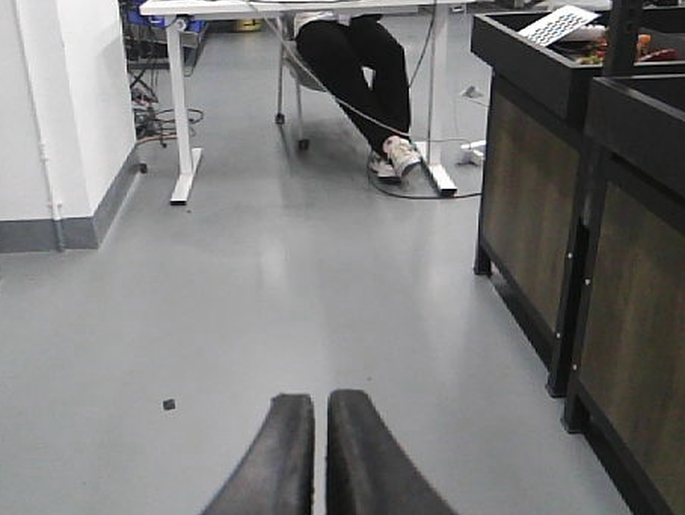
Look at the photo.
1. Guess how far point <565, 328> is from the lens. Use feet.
5.4
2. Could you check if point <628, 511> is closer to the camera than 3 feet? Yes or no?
no
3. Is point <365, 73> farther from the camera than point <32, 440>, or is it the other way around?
point <365, 73>
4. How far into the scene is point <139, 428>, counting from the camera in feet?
5.5
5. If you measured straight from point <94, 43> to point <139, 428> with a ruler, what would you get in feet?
5.1
